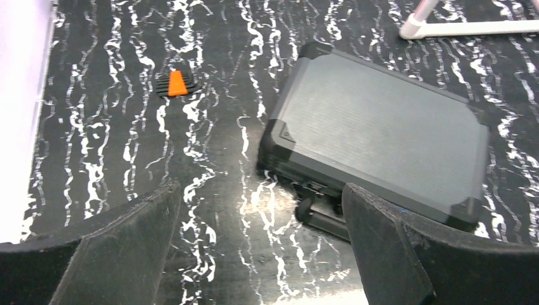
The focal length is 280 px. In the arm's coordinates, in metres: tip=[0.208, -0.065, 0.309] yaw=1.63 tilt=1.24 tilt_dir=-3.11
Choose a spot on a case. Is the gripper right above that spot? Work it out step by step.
Case: at (367, 128)
Where the gripper would land: (247, 234)
Error right in the picture ≈ 0.167 m
Error up in the picture ≈ 0.140 m
Picture right, in the arm's axes = (cos(yaw), sin(yaw)) = (cos(1.63), sin(1.63)) = (-0.059, 0.998)
Picture up, in the arm's axes = (-sin(yaw), cos(yaw)) = (-0.998, -0.059)
Move = error right × picture right + error up × picture up = 0.167 × (-0.059, 0.998) + 0.140 × (-0.998, -0.059) = (-0.150, 0.158) m
Target = tip + move = (0.208, -0.065) + (-0.150, 0.158) = (0.058, 0.093) m
Distance to move = √((-0.150)² + 0.158²) = 0.218 m
Lined up (within 0.02 m)? 0.218 ≥ 0.02, so no
